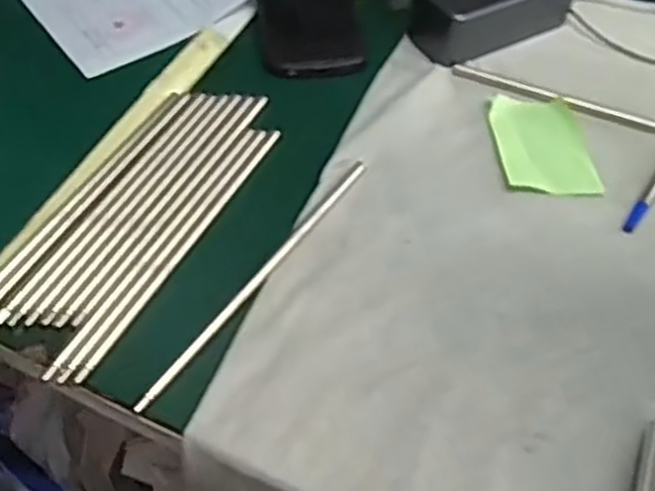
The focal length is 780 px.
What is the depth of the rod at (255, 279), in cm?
46.3
